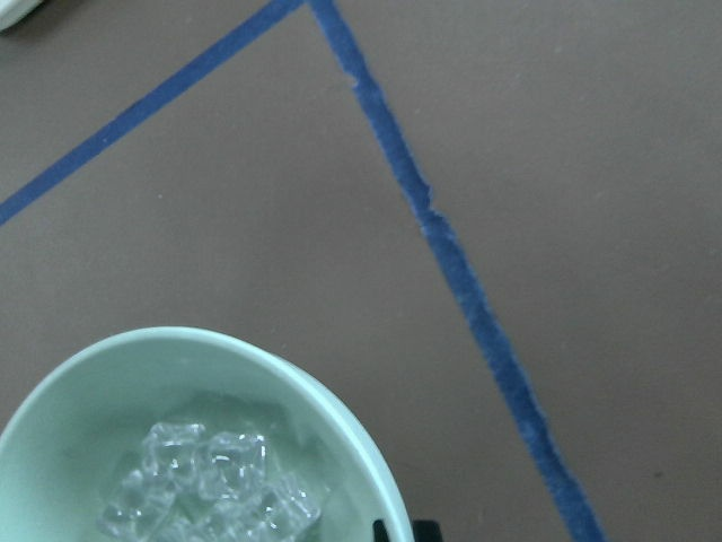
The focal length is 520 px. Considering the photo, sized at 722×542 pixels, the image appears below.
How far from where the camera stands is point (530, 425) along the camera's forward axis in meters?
0.173

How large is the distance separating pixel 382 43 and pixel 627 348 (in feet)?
0.453

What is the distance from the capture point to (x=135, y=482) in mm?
181

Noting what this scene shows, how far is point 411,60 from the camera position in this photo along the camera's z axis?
0.634 feet

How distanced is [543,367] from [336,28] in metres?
0.148

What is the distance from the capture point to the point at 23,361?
24.4 centimetres

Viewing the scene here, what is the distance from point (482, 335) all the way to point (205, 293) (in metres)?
0.112

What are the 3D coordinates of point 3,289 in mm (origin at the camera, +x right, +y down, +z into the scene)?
(-173, 10, 251)

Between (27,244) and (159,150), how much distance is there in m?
0.084

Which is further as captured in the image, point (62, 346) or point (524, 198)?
point (62, 346)

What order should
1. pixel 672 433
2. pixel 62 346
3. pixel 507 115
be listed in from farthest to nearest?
pixel 62 346 → pixel 507 115 → pixel 672 433

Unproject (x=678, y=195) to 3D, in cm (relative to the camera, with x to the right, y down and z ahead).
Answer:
(9.9, -2.3, 16.3)

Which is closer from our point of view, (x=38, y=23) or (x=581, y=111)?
(x=581, y=111)

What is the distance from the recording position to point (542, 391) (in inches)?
6.79

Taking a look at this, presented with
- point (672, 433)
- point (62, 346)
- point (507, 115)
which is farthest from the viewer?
point (62, 346)

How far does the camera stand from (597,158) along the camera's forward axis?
0.171m

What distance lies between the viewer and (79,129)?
0.792ft

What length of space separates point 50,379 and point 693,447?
205mm

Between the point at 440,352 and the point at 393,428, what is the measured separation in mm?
32

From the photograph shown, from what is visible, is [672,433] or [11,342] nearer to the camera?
[672,433]

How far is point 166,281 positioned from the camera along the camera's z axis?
22.2cm

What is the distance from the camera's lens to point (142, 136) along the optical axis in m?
0.230

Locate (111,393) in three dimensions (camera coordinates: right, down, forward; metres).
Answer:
(-0.085, 0.042, 0.175)
